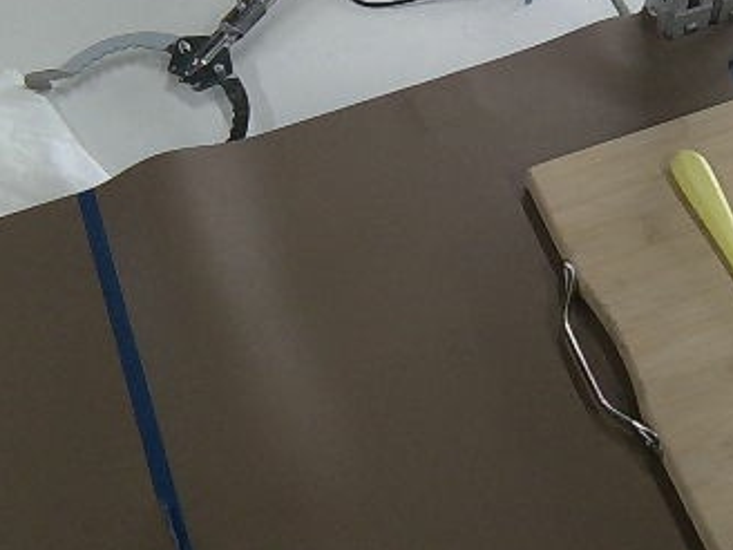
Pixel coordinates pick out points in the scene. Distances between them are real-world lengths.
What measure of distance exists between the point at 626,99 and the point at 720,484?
0.820 feet

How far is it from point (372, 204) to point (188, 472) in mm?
181

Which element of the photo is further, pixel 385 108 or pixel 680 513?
pixel 385 108

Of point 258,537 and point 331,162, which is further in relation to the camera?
point 331,162

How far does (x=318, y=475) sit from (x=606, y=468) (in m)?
0.15

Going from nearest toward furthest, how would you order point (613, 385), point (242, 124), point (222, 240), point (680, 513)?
point (680, 513) → point (613, 385) → point (222, 240) → point (242, 124)

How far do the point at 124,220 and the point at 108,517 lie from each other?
17.3 cm

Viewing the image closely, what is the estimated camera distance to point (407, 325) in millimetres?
572

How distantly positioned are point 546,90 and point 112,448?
0.33 m

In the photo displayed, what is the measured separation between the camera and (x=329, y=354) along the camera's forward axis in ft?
1.86

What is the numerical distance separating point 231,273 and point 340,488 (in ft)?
0.46

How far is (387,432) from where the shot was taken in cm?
54.4

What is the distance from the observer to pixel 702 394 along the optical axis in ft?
1.71

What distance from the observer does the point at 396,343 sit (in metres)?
0.57

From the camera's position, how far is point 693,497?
49.7 centimetres

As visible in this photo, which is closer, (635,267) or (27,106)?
(635,267)

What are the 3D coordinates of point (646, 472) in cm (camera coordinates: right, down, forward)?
(14.2, 10.1, 51.9)

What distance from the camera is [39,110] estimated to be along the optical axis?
0.79 meters

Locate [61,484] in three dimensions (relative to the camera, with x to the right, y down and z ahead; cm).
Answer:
(-15.2, 10.5, 55.0)

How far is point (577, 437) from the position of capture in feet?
1.74

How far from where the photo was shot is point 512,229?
59.3 centimetres

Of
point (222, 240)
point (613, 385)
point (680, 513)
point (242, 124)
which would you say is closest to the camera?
point (680, 513)

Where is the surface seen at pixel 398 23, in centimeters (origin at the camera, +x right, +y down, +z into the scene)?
(2.6, -19.9, 82.1)
